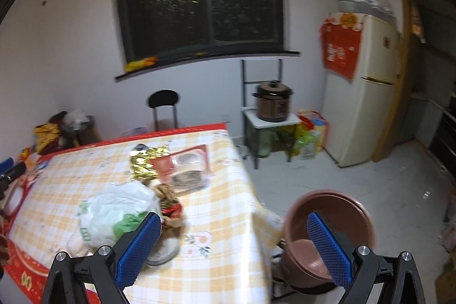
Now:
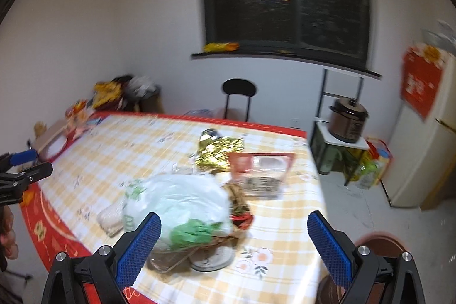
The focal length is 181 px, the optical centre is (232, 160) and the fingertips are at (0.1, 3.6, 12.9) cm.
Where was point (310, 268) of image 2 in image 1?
[245, 236]
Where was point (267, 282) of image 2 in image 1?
[213, 259]
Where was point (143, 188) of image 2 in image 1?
[88, 203]
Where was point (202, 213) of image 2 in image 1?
[130, 208]
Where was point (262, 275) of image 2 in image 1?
[207, 254]
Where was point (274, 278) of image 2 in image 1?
[217, 254]
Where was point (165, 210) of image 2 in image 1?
[105, 213]
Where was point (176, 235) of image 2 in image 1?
[117, 229]
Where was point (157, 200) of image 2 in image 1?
[99, 208]
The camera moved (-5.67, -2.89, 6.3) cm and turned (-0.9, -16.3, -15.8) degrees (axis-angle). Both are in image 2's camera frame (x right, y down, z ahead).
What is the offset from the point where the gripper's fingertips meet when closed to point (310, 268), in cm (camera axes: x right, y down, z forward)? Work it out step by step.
Match in image 1: (245, 236)
Lens distortion: too large to triangulate
Depth by eye ~ 24.3 cm
Right of the camera ~ 13.0 cm
Down from the camera ~ 17.9 cm
Offset = (right, down, depth) - fingertips = (13.0, 17.9, 24.3) - (0.1, 3.6, 12.9) = (12.9, 14.3, 11.4) cm
Between the fingers? no
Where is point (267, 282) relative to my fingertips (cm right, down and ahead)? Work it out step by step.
Match in image 1: (213, 259)
Lens distortion: too large to triangulate
Depth by eye ~ 25.1 cm
Right of the camera ~ 5.9 cm
Down from the camera ~ 20.5 cm
Offset = (right, down, depth) - fingertips = (5.9, 20.5, 25.1) - (0.1, 3.6, 12.9) = (5.8, 16.9, 12.2) cm
Between the fingers? no
